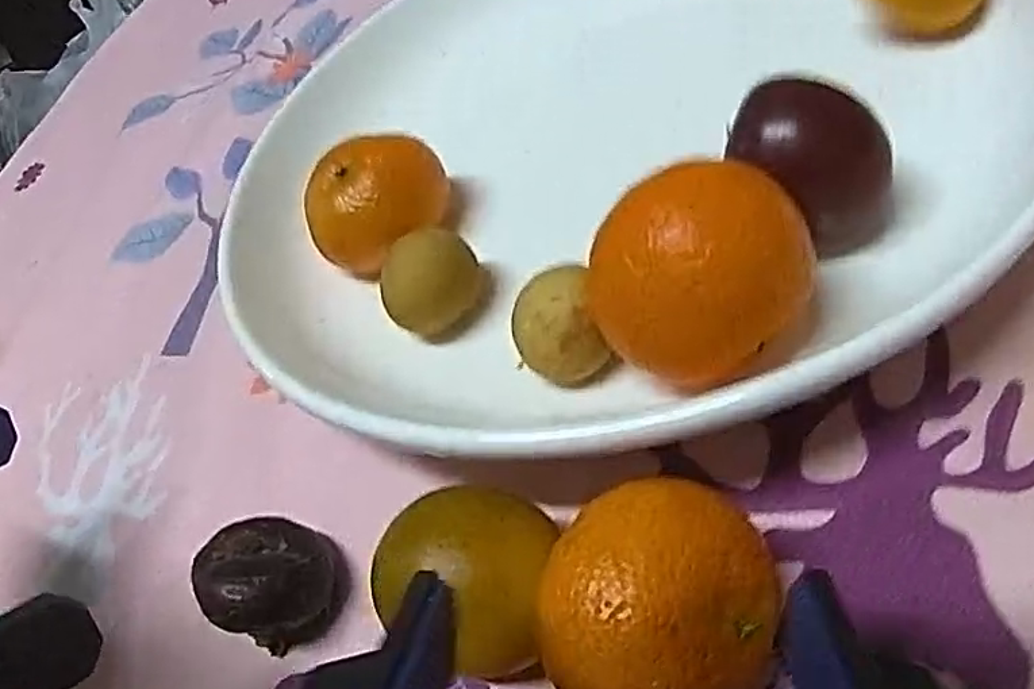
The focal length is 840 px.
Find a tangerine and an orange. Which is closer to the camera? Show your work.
Tangerine: at (375, 189), depth ≈ 21.5 cm
Orange: at (704, 257), depth ≈ 15.1 cm
Compare the depths: 15.1 < 21.5
Answer: orange
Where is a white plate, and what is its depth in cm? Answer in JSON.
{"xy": [592, 49], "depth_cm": 27.9}
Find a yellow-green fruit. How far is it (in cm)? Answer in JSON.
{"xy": [487, 543], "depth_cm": 14.5}
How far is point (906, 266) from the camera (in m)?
0.177
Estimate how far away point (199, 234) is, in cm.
29.8
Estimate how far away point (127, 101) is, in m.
0.415
